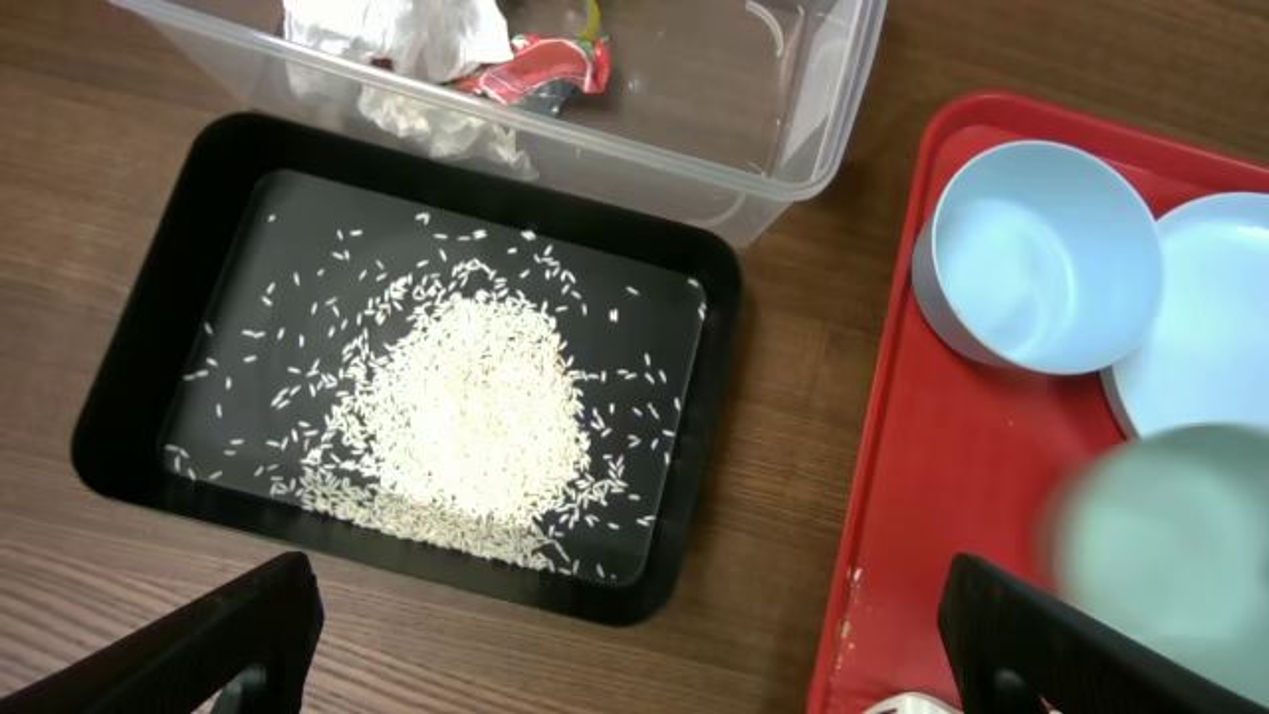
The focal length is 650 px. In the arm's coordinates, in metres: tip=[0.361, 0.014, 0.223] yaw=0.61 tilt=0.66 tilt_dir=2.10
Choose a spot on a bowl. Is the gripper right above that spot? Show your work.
Bowl: at (1038, 260)
Spot straight below the gripper: (604, 517)
Gap right in the image ≈ 0.242 m
Gap up in the image ≈ 0.142 m
Image right, in the arm's axes = (cos(yaw), sin(yaw)) = (cos(0.61), sin(0.61)) = (0.820, 0.573)
Image up, in the arm's axes = (-sin(yaw), cos(yaw)) = (-0.573, 0.820)
Move = gap right × image right + gap up × image up = 0.242 × (0.820, 0.573) + 0.142 × (-0.573, 0.820) = (0.117, 0.255) m
Goal = tip + move = (0.361, 0.014) + (0.117, 0.255) = (0.478, 0.269) m
Length of the move = √(0.117² + 0.255²) = 0.281 m
Lined up (within 0.02 m)? 0.281 ≥ 0.02, so no
